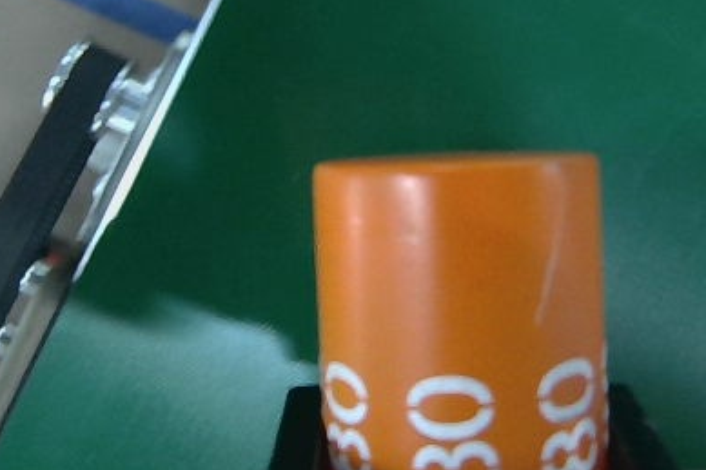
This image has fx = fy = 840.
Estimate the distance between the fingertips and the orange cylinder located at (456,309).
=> 5.5cm
